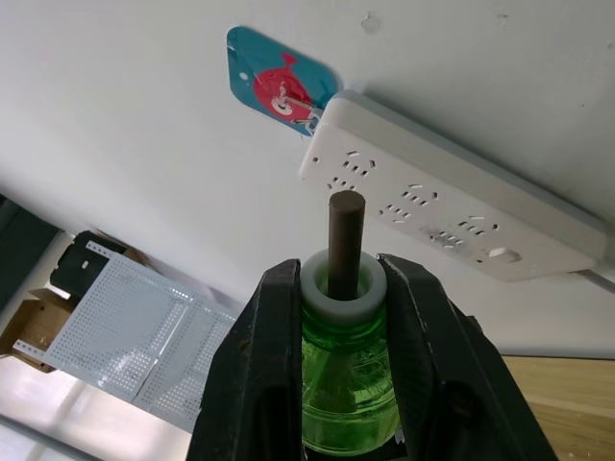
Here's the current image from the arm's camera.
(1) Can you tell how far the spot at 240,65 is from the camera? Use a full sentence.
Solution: By my estimate, the spot at 240,65 is 8.7 inches from the camera.
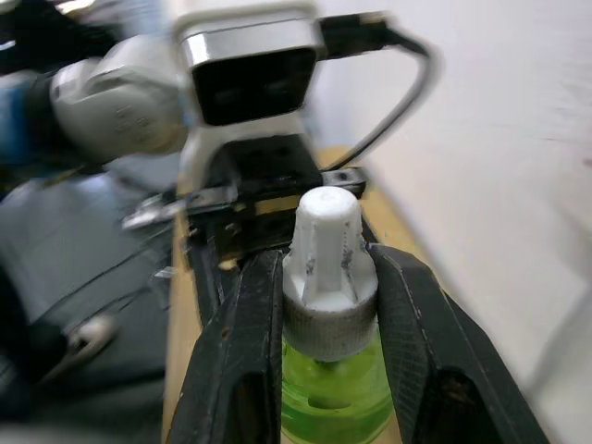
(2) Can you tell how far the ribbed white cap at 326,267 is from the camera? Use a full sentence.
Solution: By my estimate, the ribbed white cap at 326,267 is 3.2 inches from the camera.
